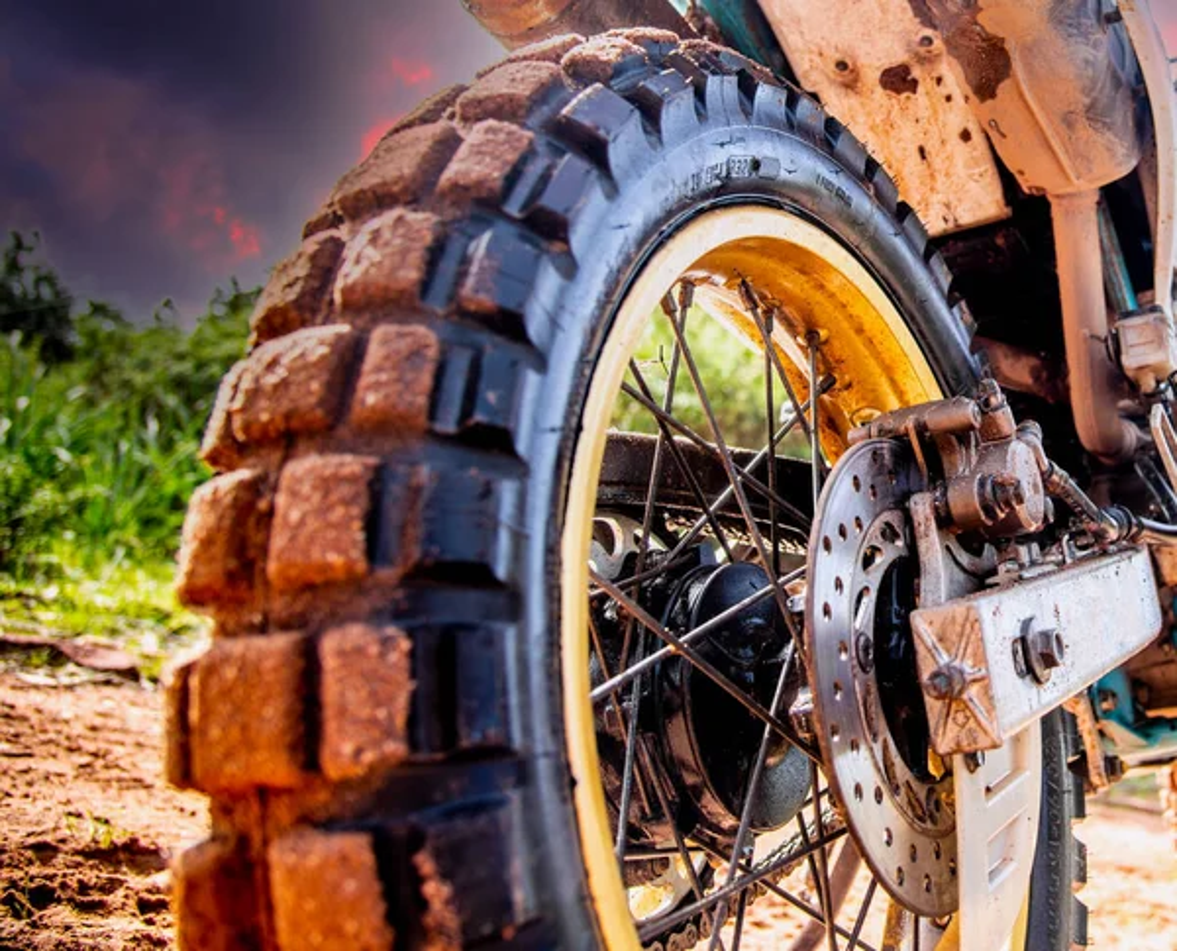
Can you measure the brake disc rotor located at 875,679 to point 444,530 (inches)? Format: JSON

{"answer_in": 10.5}

Determine whether point 226,687 or the brake disc rotor is closer to the camera. Format: JSON

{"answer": "point 226,687"}

What's the camera depth reading for point 683,2 (inches)? Format: JSON

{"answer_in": 39.6}

Which is farther out, point 652,461 or point 444,530? Format: JSON

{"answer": "point 652,461"}

